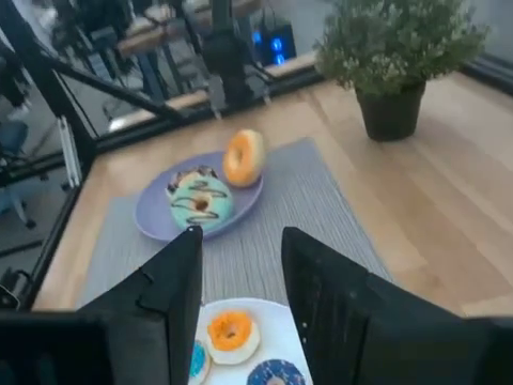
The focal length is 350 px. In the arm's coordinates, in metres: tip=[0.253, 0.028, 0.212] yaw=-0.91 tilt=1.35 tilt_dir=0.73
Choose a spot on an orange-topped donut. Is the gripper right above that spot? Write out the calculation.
Orange-topped donut: at (243, 157)
Going straight down, the gripper lands: below the picture
Gap right in the picture ≈ -0.017 m
Gap up in the picture ≈ 0.359 m
Picture right, in the arm's axes = (cos(yaw), sin(yaw)) = (cos(-0.91), sin(-0.91)) = (0.614, -0.790)
Picture up, in the arm's axes = (-sin(yaw), cos(yaw)) = (0.790, 0.614)
Move = gap right × picture right + gap up × picture up = -0.017 × (0.614, -0.790) + 0.359 × (0.790, 0.614) = (0.273, 0.234) m
Goal = tip + move = (0.253, 0.028) + (0.273, 0.234) = (0.526, 0.262) m
Distance to move = √(0.273² + 0.234²) = 0.360 m
Lined up (within 0.02 m)? 0.360 ≥ 0.02, so no
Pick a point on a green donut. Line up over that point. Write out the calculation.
Green donut: at (198, 203)
Going straight down, the gripper lands: below the picture
Gap right in the picture ≈ -0.087 m
Gap up in the picture ≈ 0.292 m
Picture right, in the arm's axes = (cos(yaw), sin(yaw)) = (cos(-0.91), sin(-0.91)) = (0.614, -0.790)
Picture up, in the arm's axes = (-sin(yaw), cos(yaw)) = (0.790, 0.614)
Move = gap right × picture right + gap up × picture up = -0.087 × (0.614, -0.790) + 0.292 × (0.790, 0.614) = (0.177, 0.248) m
Goal = tip + move = (0.253, 0.028) + (0.177, 0.248) = (0.430, 0.276) m
Distance to move = √(0.177² + 0.248²) = 0.305 m
Lined up before moving (within 0.02 m)? 0.305 ≥ 0.02, so no
